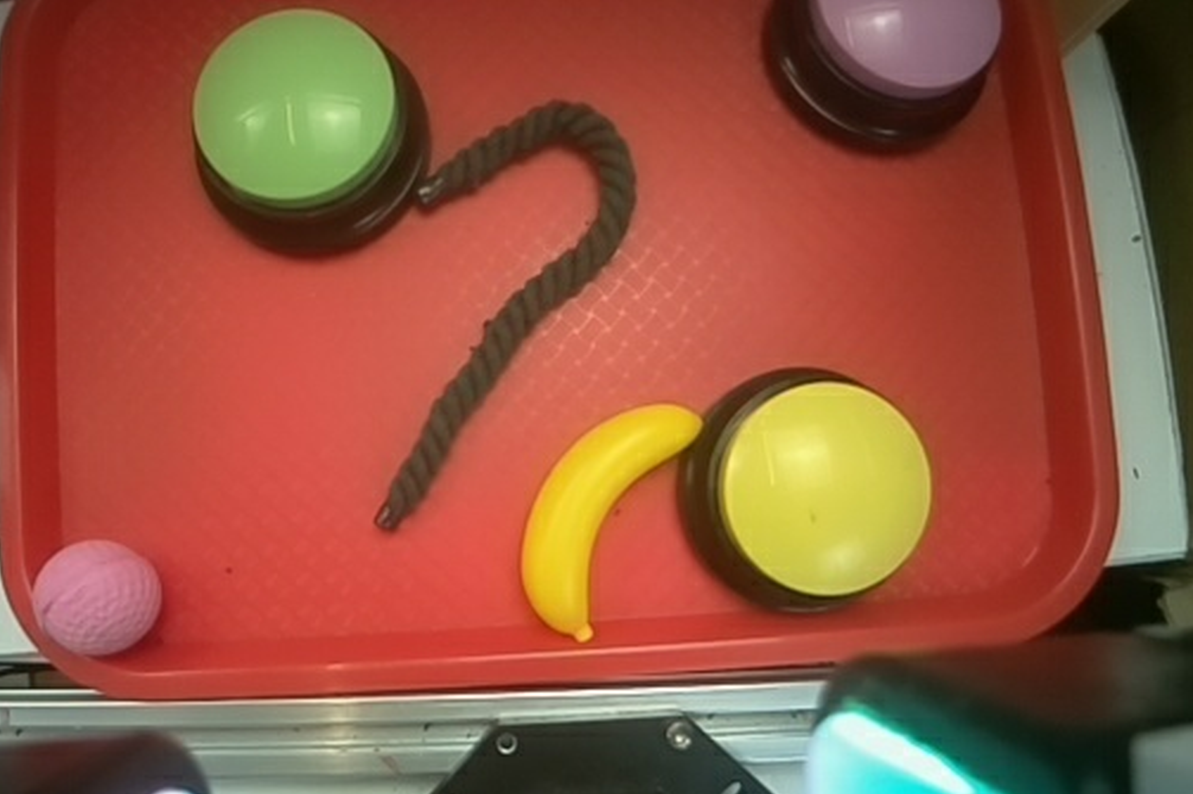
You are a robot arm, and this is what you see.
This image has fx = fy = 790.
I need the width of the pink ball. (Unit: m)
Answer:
approx. 0.040 m
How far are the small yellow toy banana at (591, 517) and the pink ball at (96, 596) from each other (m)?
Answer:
approx. 0.166 m
